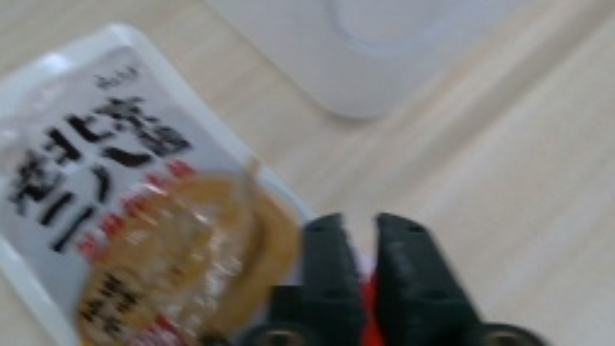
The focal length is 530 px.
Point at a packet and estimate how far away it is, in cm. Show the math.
Pixel: (139, 221)
Opposite edges: (30, 308), (224, 126)
Size in pixels = √((224 - 30)² + (308 - 126)²) = 266 px
Physical size ≈ 9.1 cm
Distance = focal length · physical size / size in pixels = 530 · 9.1 / 266 = 18.1 cm
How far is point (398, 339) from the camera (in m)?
0.08
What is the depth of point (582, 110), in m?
0.21
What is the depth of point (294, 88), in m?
0.21
